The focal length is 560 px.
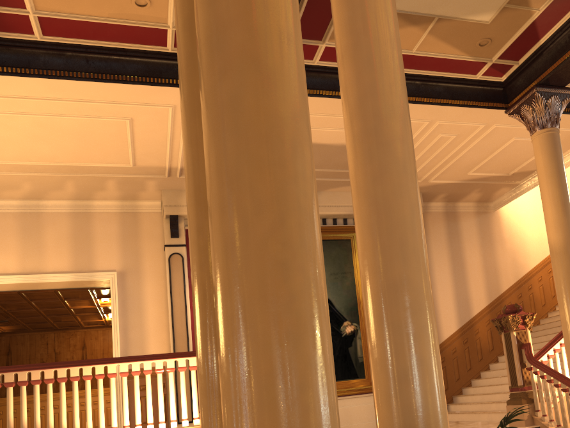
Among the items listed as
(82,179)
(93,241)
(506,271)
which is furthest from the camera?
(506,271)

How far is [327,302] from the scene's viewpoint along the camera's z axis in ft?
5.59

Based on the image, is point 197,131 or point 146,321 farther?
point 146,321

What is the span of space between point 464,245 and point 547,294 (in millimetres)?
2409

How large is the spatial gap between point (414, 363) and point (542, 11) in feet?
17.5

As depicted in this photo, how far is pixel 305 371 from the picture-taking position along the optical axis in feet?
4.98

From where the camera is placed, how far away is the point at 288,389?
1.49 meters

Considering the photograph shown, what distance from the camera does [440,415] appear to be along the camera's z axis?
7.93ft

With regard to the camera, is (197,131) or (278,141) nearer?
(278,141)

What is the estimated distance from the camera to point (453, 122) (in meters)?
8.98

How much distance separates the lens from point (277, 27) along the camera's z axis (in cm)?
187

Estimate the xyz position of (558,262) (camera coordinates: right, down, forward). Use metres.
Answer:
(3.49, 0.58, 6.80)

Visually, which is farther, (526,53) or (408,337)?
(526,53)

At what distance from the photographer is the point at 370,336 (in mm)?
2628

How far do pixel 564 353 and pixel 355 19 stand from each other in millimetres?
6803

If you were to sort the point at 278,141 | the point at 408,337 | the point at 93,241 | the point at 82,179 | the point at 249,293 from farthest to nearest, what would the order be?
the point at 93,241 → the point at 82,179 → the point at 408,337 → the point at 278,141 → the point at 249,293

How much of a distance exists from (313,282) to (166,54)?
18.3ft

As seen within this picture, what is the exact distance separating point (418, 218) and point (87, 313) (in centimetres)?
1185

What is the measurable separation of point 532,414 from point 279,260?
7124 millimetres

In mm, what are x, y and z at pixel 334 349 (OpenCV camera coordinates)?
(1003, 2644, 10679)

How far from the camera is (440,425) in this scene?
2.40 metres

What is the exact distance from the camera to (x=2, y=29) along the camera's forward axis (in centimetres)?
622

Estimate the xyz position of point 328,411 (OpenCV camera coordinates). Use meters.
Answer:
(0.13, 0.56, 1.53)
